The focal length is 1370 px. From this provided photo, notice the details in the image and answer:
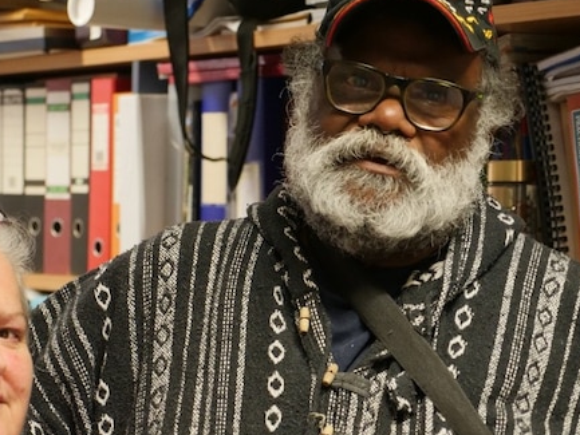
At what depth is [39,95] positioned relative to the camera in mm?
3163

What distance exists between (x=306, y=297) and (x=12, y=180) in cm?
171

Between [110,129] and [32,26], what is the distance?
1.00 ft

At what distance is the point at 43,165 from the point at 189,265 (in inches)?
58.0

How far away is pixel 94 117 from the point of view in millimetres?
3000

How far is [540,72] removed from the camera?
2249 millimetres

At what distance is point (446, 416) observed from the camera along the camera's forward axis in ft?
5.21

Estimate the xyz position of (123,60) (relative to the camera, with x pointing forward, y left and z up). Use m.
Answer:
(2.89, 0.35, 0.33)

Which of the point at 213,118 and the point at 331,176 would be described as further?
the point at 213,118

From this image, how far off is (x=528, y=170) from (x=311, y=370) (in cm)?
78

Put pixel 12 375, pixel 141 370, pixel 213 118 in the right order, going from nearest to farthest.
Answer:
pixel 12 375, pixel 141 370, pixel 213 118

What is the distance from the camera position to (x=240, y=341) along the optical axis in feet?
5.52

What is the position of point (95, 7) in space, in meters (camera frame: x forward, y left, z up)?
(2.62, 0.37, 0.40)

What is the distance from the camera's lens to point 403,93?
169 cm

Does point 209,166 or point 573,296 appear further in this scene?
point 209,166

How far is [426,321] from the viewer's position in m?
1.65

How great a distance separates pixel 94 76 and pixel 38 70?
0.19 m

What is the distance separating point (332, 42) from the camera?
5.70ft

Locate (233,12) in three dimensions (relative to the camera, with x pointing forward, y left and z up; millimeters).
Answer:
(2690, 110, 399)

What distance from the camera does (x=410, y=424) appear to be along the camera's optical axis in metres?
1.60

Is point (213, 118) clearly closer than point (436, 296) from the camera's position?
No

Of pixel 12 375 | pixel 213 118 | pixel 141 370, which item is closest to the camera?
pixel 12 375

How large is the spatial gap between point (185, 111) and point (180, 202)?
273 mm
